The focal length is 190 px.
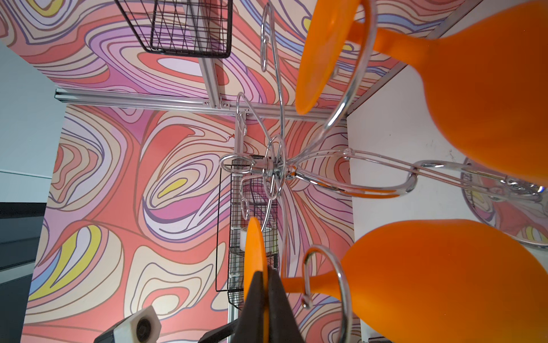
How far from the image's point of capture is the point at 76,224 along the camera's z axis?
22.59 inches

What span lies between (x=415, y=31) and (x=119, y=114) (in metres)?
0.834

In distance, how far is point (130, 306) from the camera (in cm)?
55.5

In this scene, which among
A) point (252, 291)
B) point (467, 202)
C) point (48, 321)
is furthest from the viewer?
point (48, 321)

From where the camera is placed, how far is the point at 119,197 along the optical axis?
1.968ft

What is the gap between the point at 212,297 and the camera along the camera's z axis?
22.95 inches

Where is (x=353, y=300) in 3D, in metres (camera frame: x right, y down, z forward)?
(0.056, 0.075, 0.119)

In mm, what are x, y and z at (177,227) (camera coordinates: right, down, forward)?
(-267, 165, 605)

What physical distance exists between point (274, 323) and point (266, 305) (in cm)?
1.5

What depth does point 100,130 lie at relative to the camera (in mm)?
625

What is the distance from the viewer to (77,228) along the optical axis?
22.52 inches

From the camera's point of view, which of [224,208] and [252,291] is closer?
[252,291]

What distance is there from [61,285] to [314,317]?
2.464ft

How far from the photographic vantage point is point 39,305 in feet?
1.739

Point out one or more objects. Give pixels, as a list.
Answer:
- curled hook [341,276]

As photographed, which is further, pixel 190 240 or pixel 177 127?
pixel 177 127

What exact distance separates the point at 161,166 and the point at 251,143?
0.303 metres

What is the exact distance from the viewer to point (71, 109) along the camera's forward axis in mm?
626
